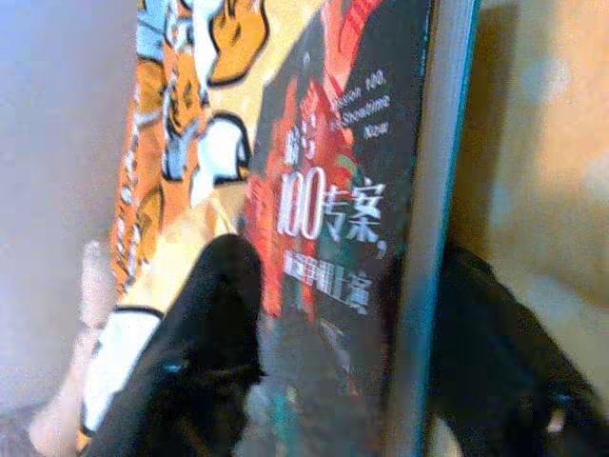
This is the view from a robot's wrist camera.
Tell me the distance between the spot at pixel x=239, y=252 and the spot at pixel x=526, y=122. Give it in inches. Just the number.
=> 3.0
Distance between the spot at pixel x=352, y=109 and the spot at pixel x=589, y=260 please
Give it in inches. Just the number.
=> 2.6
Which is more close to camera, the spot at pixel x=299, y=89 or the spot at pixel x=516, y=31?
=> spot at pixel x=516, y=31
Which is nearer to us in this shot, the spot at pixel x=352, y=109 or the spot at pixel x=589, y=260?
=> spot at pixel x=589, y=260
